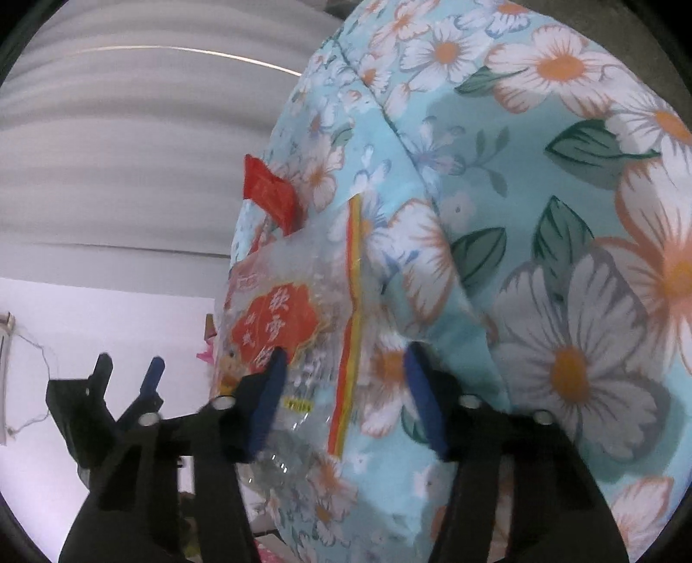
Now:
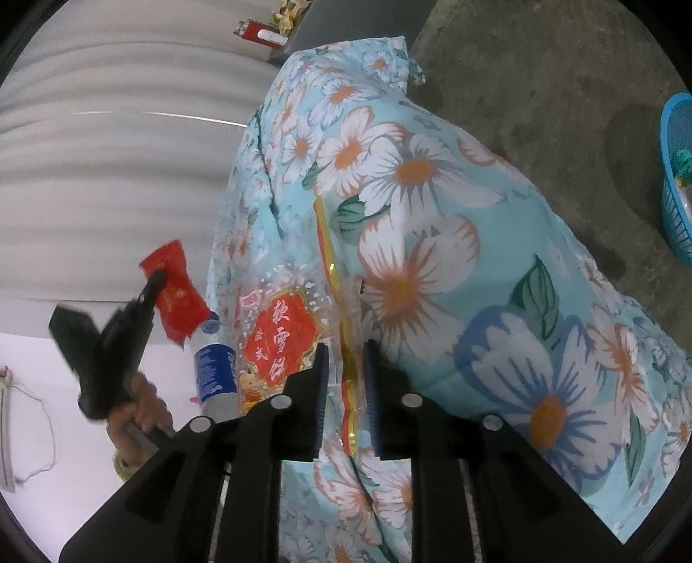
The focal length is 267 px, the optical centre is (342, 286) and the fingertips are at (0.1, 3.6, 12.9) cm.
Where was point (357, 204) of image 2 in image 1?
[603, 134]
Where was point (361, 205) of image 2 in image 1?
[610, 137]
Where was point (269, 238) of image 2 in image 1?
[386, 159]
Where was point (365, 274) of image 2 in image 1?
[630, 238]
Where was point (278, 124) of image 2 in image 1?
[385, 33]
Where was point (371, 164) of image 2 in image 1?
[618, 90]
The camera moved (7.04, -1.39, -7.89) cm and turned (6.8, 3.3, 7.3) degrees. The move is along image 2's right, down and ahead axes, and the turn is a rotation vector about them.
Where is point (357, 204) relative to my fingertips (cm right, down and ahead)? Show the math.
Same point in image 1: (603, 134)
Lens distortion: too large to triangulate
Depth ≈ 13.1 cm
Right of the camera ≈ 0.8 cm
Down from the camera ≈ -4.2 cm
Offset = (right, down, depth) - fingertips = (0.8, -4.2, 13.1) - (0.1, 3.6, 12.9) = (0.7, -7.8, 0.2) cm
Between the fingers? no
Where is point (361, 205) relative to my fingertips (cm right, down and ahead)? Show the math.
Same point in image 1: (610, 137)
Lens distortion: too large to triangulate
Depth ≈ 12.9 cm
Right of the camera = (x - centre x) * depth / focal length = (361 - 342) * 12.9 / 267 = 0.9 cm
Down from the camera = (y - centre y) * depth / focal length = (205 - 286) * 12.9 / 267 = -3.9 cm
Offset = (right, down, depth) - fingertips = (0.9, -3.9, 12.9) - (0.1, 3.6, 12.9) = (0.8, -7.5, 0.0) cm
Between the fingers? no
